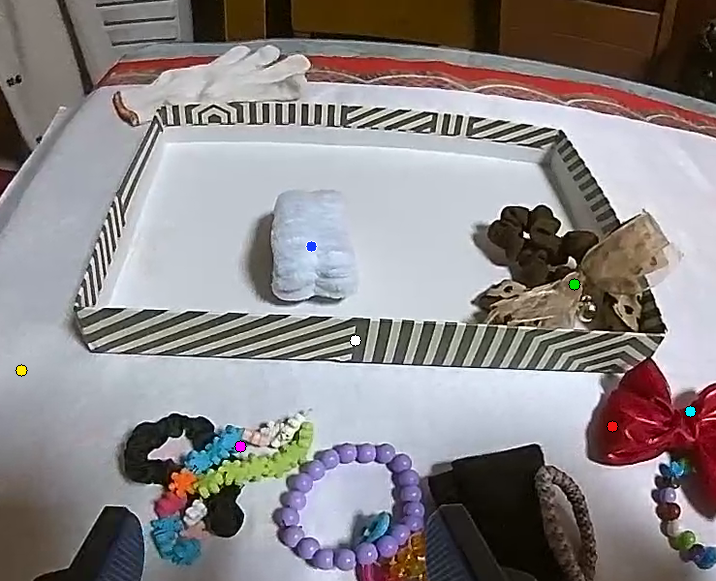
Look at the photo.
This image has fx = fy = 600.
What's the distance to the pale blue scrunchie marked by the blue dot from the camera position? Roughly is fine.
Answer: ~323 mm
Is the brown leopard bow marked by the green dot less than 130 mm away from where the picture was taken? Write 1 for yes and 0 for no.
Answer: 0
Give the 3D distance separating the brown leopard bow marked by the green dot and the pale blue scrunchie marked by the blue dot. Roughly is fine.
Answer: ~152 mm
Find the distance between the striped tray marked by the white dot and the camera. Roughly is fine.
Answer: ~305 mm
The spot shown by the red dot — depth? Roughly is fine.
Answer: ~296 mm
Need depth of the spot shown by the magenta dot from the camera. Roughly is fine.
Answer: ~275 mm
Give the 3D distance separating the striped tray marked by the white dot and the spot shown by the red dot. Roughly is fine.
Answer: ~148 mm
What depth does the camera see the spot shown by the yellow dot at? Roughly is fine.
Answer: ~294 mm
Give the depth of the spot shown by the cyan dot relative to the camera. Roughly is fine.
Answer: ~297 mm
